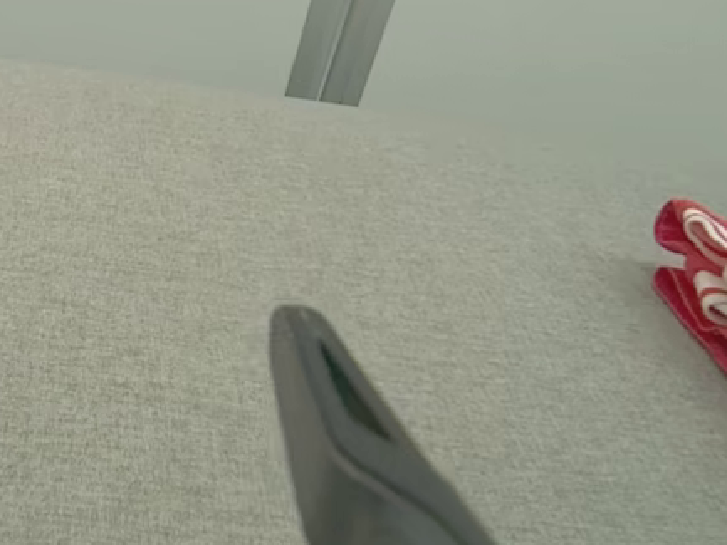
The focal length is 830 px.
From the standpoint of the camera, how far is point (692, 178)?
564mm

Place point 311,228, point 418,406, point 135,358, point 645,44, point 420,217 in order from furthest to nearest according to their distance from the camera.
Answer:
point 645,44 → point 420,217 → point 311,228 → point 418,406 → point 135,358

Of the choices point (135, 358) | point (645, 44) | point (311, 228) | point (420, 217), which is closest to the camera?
point (135, 358)

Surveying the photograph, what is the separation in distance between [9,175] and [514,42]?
2.073 feet

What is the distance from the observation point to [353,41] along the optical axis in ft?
2.712

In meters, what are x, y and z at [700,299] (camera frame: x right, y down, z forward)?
(0.124, 0.011, 0.374)

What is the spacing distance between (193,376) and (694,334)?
8.24 inches

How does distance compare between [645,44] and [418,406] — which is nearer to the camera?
[418,406]

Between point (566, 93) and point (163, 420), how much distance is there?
741mm

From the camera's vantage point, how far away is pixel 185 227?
13.12 inches

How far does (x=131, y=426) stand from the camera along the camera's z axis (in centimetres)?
23.9

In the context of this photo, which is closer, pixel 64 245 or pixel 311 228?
pixel 64 245

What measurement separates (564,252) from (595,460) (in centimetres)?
13.4

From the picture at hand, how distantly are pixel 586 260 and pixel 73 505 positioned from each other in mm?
268

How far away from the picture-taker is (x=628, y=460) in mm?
303

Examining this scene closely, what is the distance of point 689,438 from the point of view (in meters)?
0.322

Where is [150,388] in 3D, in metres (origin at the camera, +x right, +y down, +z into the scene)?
(-0.065, 0.037, 0.254)

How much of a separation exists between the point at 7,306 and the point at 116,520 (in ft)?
0.298

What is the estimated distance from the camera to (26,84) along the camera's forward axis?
16.63 inches

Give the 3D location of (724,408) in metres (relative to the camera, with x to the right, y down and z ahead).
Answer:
(0.122, 0.049, 0.344)

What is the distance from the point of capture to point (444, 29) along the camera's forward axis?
0.842m

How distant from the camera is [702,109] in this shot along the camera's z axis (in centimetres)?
95.3

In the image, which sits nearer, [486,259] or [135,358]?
[135,358]
